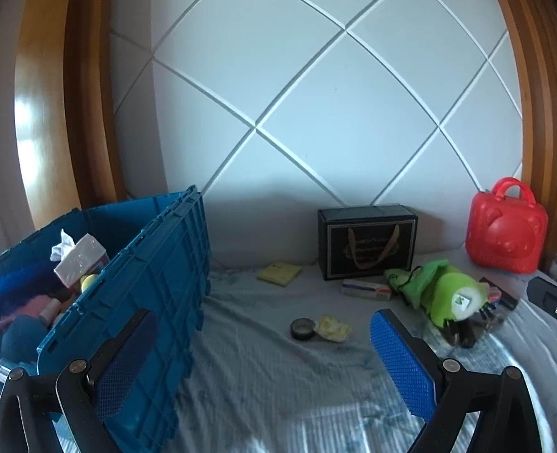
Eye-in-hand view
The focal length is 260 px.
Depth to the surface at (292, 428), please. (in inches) 12.6in.
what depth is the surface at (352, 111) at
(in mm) Depth: 682mm.
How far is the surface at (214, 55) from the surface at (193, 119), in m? Best guess: 0.207m.
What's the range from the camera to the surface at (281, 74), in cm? About 64.6cm.
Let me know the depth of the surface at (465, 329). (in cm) Its depth is about 42.6cm.
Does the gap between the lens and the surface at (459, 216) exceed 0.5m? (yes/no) Yes
